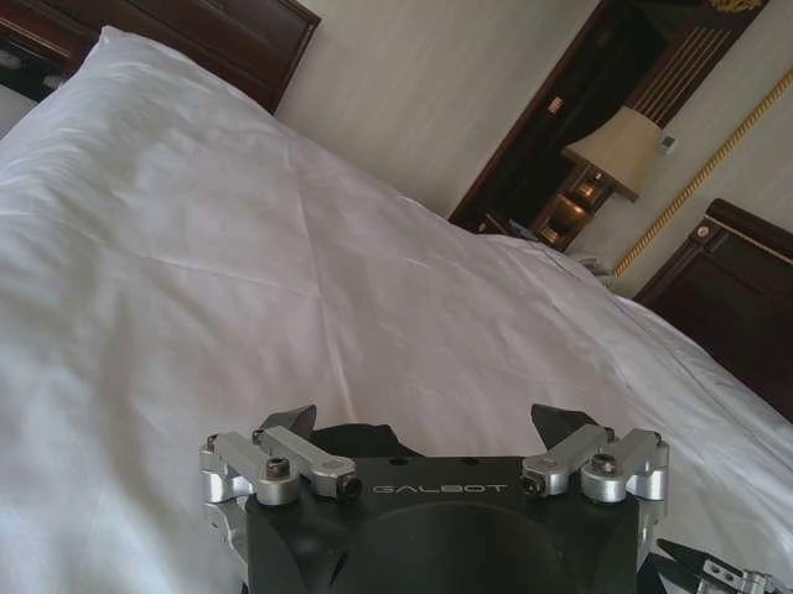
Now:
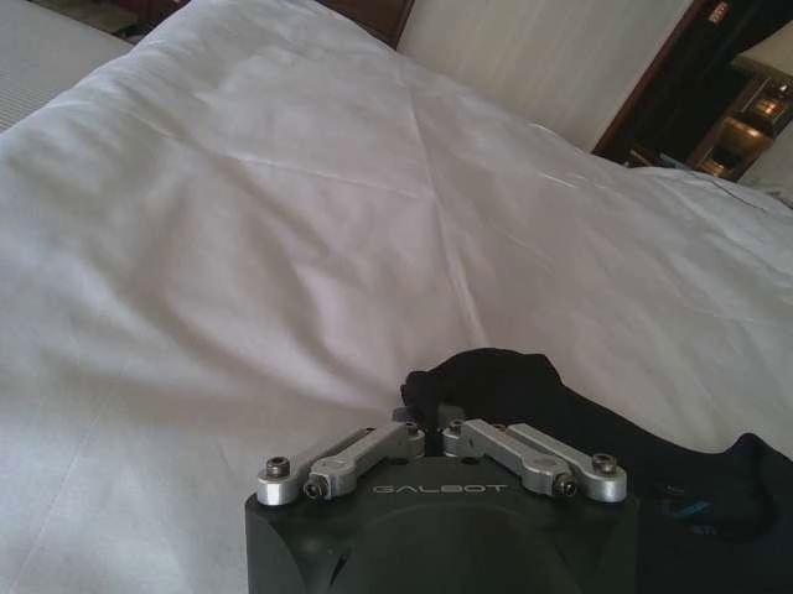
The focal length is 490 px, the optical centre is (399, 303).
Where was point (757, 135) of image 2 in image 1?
[581, 212]
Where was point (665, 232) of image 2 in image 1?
[500, 304]
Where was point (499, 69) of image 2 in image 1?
[377, 128]
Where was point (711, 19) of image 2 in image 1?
[550, 109]
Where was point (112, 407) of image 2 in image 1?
[110, 484]
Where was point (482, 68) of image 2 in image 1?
[361, 125]
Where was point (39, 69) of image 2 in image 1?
out of view
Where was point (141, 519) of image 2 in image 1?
[141, 555]
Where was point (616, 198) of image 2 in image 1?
[464, 274]
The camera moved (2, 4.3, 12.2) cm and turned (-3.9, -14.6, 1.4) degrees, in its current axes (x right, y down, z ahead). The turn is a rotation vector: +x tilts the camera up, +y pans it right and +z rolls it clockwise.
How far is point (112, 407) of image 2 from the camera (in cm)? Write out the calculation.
Match in image 1: (110, 484)
Lens distortion: small
Corrected for the turn = (110, 484) rotated by (3.9, 14.6, -1.4) degrees = (267, 435)
Disparity in x = 267 - 112 = 155 px
Pixels from centre = 267 - 399 = -132 px
Depth = (focal length * move right - pixels from centre * move ahead) / disparity = (490 * 2 - (-132) * 12.2) / 155 = (980 - (-1610.4)) / 155 = 2590.4 / 155 = 16.7 cm
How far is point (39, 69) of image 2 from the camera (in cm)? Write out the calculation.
Match in image 1: out of view, so can't triangulate
Estimated depth ~ 70.7 cm
